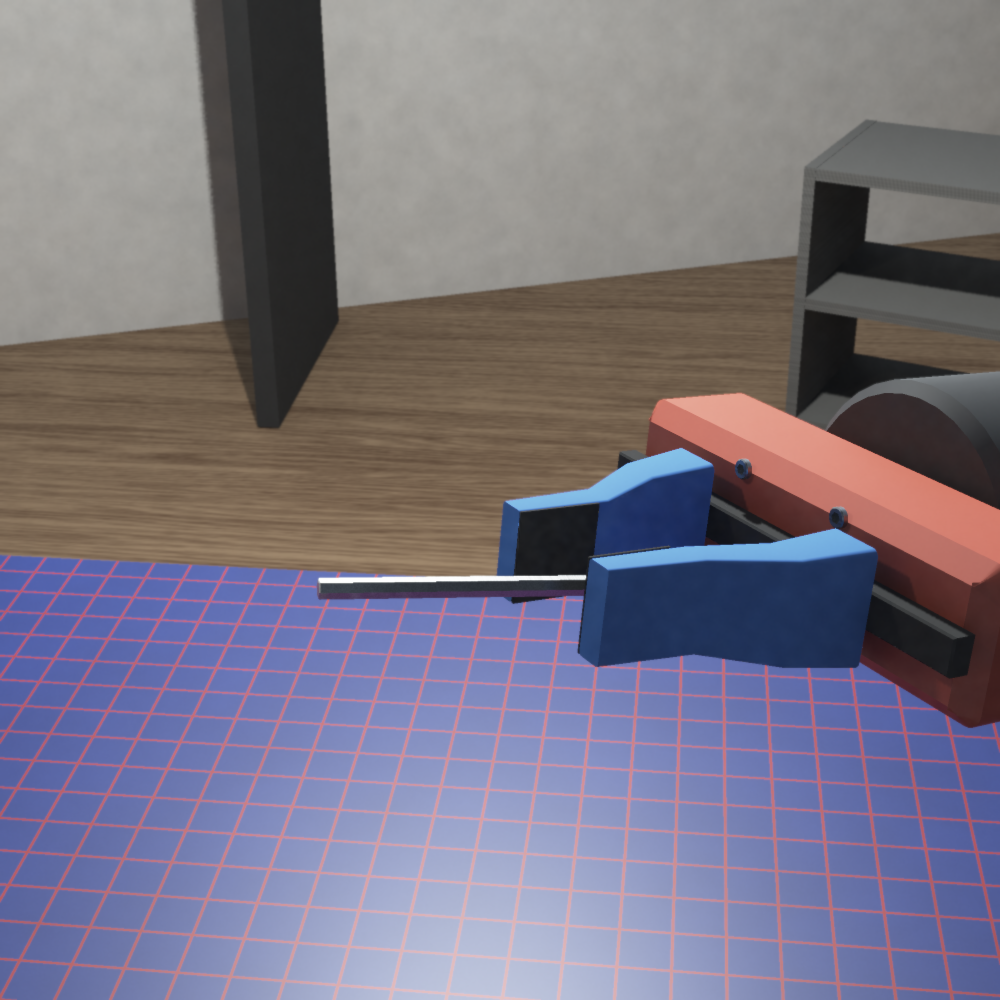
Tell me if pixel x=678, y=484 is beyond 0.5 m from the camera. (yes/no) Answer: no
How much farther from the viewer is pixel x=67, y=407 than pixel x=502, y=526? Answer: 2.469 m
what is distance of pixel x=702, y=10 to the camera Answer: 3.205 m
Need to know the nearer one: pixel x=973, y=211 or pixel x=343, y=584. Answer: pixel x=343, y=584
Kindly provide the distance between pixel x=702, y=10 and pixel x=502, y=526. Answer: 3.025 m
